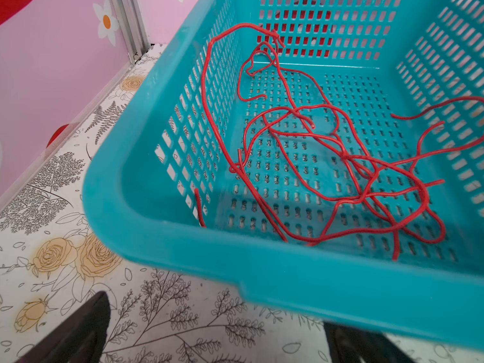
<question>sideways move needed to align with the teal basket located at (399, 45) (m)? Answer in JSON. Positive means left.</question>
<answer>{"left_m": -0.233}</answer>
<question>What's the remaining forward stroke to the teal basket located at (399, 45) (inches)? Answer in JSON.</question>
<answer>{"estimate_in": 9.9}</answer>
